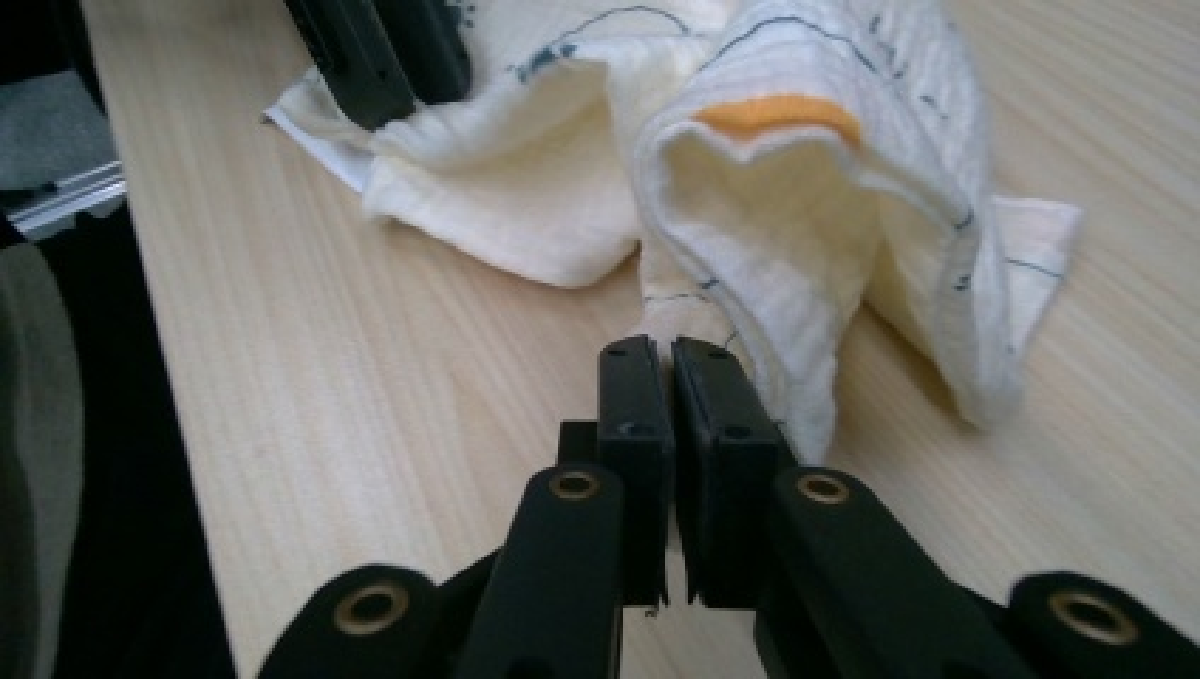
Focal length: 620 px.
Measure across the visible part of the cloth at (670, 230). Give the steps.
Real size ≈ 17.4 cm
Opposite edges: (425, 230), (1074, 230)
Size in the image = 1074 - 425 = 649 px
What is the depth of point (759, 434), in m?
0.074
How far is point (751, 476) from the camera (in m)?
0.073
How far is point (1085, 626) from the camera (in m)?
0.052
